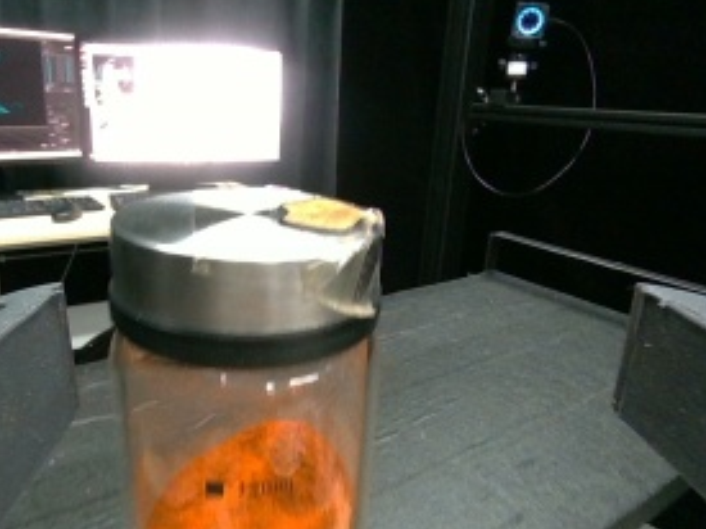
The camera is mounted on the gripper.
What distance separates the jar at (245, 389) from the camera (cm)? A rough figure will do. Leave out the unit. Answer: 9
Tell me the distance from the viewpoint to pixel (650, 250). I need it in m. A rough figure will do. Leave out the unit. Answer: 1.16
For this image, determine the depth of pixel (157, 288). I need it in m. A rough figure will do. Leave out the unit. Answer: 0.08
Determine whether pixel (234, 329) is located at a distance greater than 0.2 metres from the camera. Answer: no
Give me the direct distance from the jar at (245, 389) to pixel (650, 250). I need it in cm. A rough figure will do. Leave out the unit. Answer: 123
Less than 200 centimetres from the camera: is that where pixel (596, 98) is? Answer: yes
